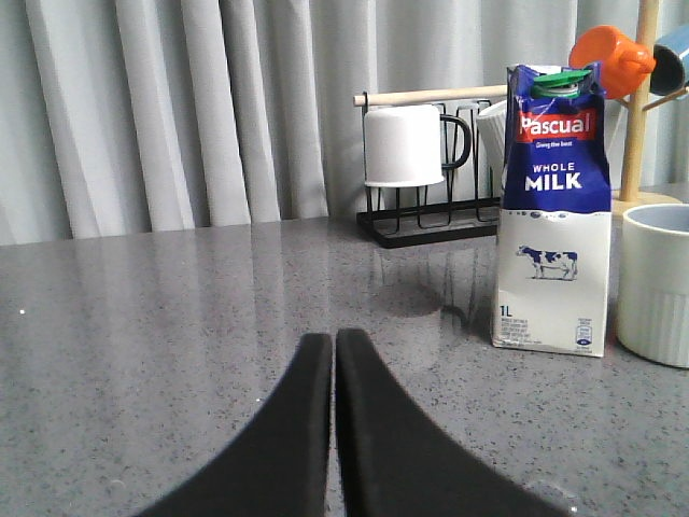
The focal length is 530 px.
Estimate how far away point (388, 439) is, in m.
0.07
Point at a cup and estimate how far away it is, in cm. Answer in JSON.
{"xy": [654, 274], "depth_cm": 35.5}
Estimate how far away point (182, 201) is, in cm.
76.2
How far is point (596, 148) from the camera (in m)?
0.34
